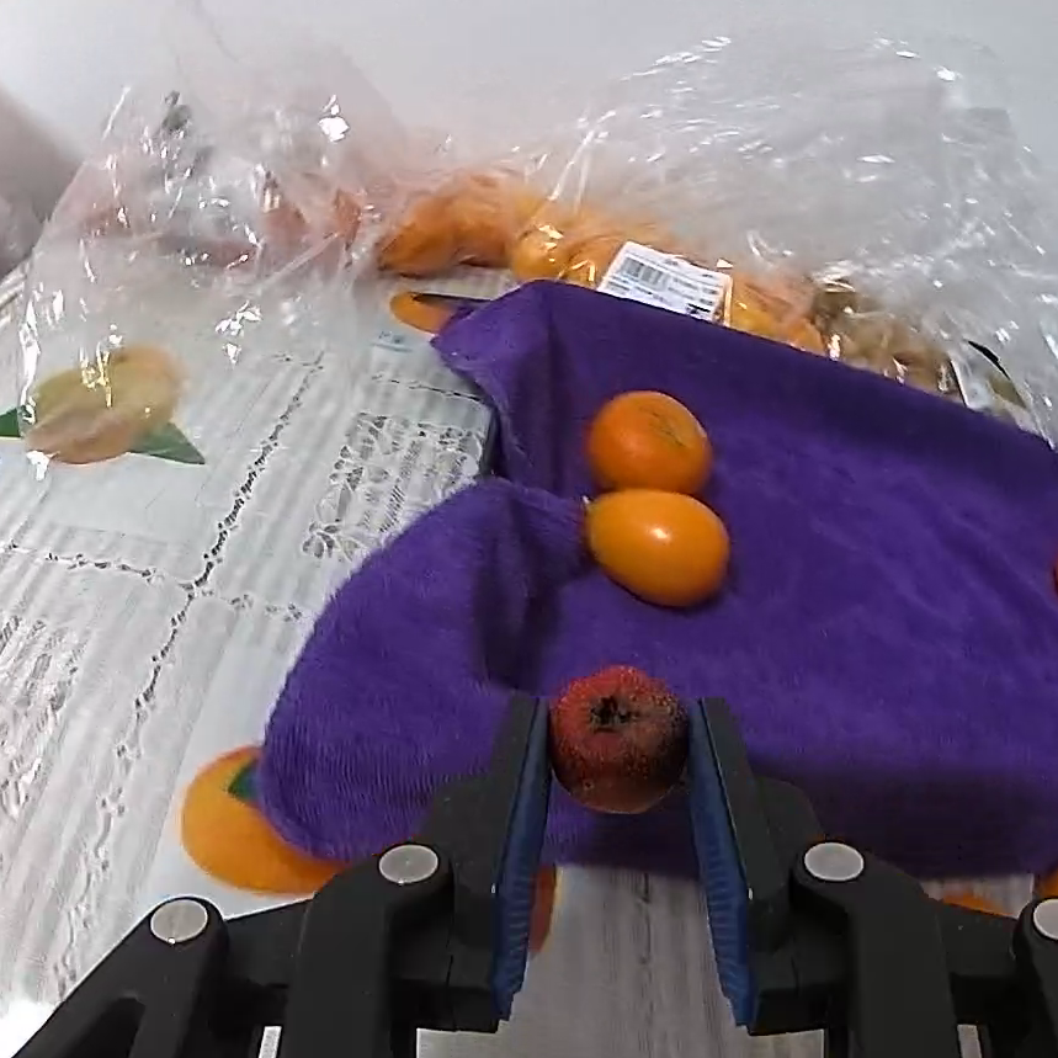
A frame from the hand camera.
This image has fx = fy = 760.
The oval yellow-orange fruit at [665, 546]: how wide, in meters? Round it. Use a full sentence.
To grasp the oval yellow-orange fruit at [665, 546], the gripper must open about 0.04 m.
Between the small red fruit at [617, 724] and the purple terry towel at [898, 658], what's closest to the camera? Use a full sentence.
Of the two, the small red fruit at [617, 724] and the purple terry towel at [898, 658], the one nearest the camera is the small red fruit.
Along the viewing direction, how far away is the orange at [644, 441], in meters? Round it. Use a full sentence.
The range from the camera to the orange at [644, 441] is 0.24 m.
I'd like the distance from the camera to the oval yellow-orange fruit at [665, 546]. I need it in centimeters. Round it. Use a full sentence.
The oval yellow-orange fruit at [665, 546] sits 21 cm from the camera.
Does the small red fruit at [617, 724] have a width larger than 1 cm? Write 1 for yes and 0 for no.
1
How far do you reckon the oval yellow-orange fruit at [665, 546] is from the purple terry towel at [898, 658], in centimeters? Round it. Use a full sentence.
Measured in 3D, the distance from the oval yellow-orange fruit at [665, 546] to the purple terry towel at [898, 658] is 9 cm.
